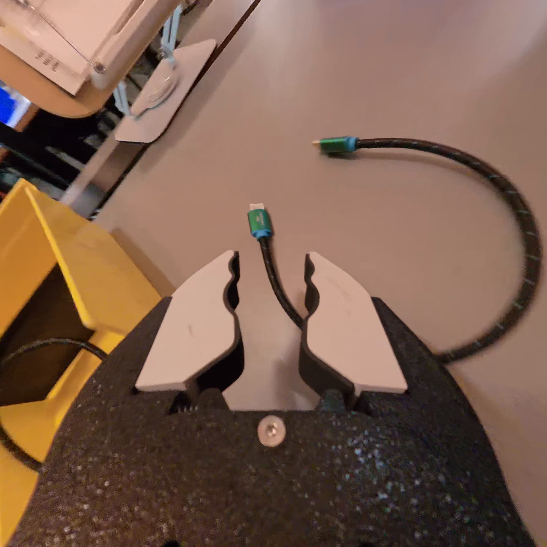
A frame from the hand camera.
Report the depth value at the yellow bin at (77,260).
Answer:
about 0.175m
Measure the straight-line distance from the point at (467,82) to the bench at (385,74).
Answer:
about 0.074m
What is the Euclidean distance between the document stand at (145,97) and the point at (224,20)?
Answer:
about 0.204m
How far off is the bench at (385,74) from whoever took this picture?
Answer:
about 0.226m
Say which is nearer to the lens: the document stand at (145,97) or the point at (432,413).
Answer:
the point at (432,413)
Length of the straight line joining the point at (196,100) and the yellow bin at (77,260)?
Answer:
about 0.335m
